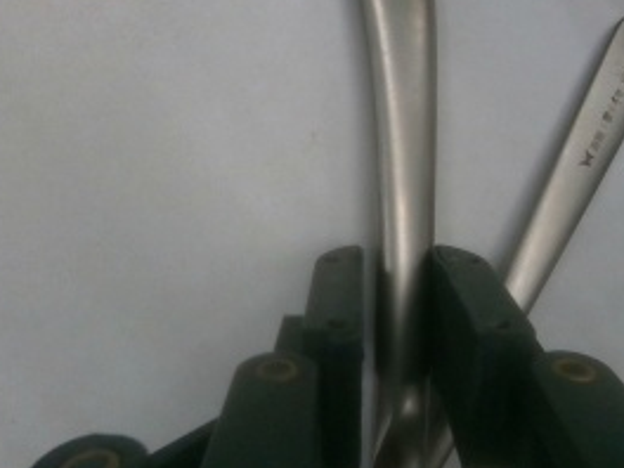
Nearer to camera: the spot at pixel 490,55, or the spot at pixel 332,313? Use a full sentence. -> Between the spot at pixel 332,313 and the spot at pixel 490,55, the nearer to the camera turns out to be the spot at pixel 332,313.
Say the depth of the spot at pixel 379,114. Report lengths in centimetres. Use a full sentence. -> The spot at pixel 379,114 lies at roughly 10 cm from the camera.
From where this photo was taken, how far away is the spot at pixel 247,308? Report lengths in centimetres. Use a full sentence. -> The estimated depth of the spot at pixel 247,308 from the camera is 11 cm.
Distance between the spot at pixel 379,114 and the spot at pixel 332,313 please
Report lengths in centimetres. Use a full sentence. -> In the real scene, the spot at pixel 379,114 and the spot at pixel 332,313 are separated by 4 cm, point to point.
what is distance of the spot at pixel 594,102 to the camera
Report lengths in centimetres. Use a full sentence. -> The photo places the spot at pixel 594,102 at a depth of 11 cm.
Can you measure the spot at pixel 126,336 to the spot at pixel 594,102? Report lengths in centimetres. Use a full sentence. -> The spot at pixel 594,102 lies at a distance from the spot at pixel 126,336 of about 11 cm.
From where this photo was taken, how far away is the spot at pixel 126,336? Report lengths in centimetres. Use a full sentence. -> The distance between the camera and the spot at pixel 126,336 comes out to 11 cm.
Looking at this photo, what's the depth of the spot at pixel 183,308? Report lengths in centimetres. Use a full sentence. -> From the lens, the spot at pixel 183,308 is about 11 cm away.
